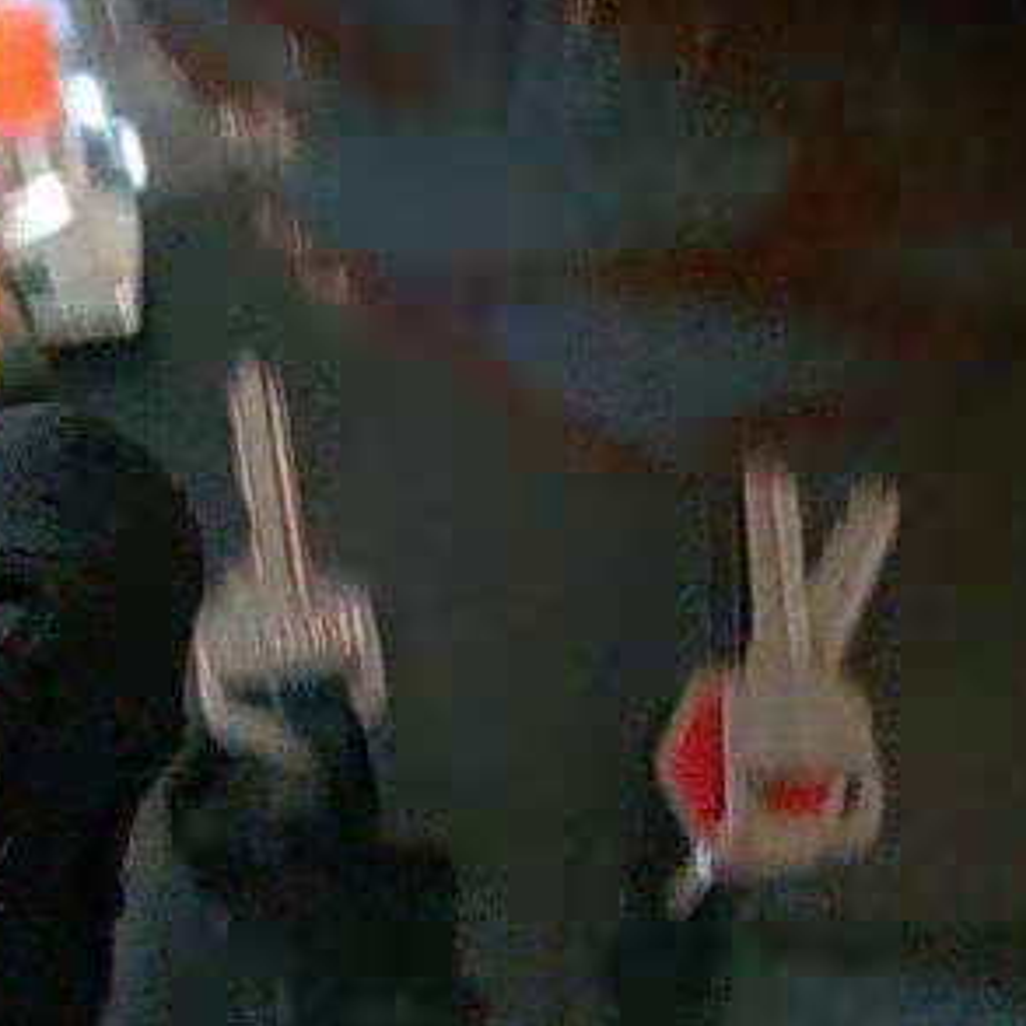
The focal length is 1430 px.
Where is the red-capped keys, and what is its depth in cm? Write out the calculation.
Pixel: (775, 716)
Opposite edges: (765, 878), (786, 465)
Size in the image = sqrt((786 - 765)^2 + (878 - 465)^2) = 414 px
Real size ≈ 5.2 cm
Distance from the camera = focal length * real size / size in the image = 1430 * 5.2 / 414 = 18.0 cm
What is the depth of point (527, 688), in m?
0.17
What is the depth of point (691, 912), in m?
0.17
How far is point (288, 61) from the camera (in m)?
0.20
